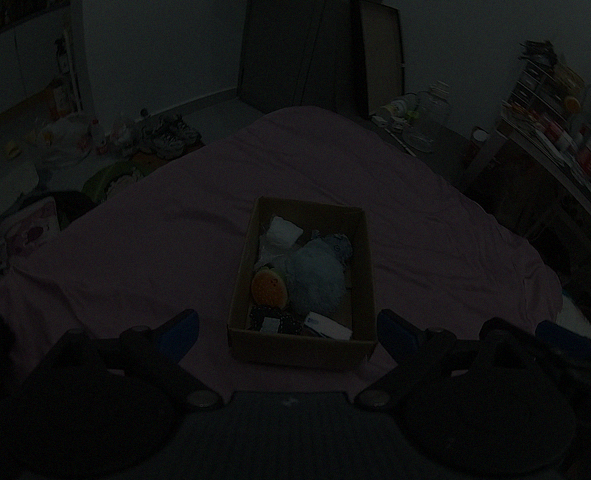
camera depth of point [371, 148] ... 665 mm
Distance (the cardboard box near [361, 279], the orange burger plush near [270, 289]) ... 114 mm
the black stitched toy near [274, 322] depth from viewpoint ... 335 mm
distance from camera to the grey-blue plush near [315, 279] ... 332 mm
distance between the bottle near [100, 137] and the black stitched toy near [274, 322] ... 1256 mm
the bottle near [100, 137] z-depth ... 1061 mm
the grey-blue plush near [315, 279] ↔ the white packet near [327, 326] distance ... 61 mm
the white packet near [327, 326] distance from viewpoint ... 291 mm
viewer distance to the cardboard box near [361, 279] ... 362 mm
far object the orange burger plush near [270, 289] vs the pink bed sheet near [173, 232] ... the pink bed sheet
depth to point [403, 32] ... 881 mm
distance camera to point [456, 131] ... 982 mm
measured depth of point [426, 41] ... 849 mm
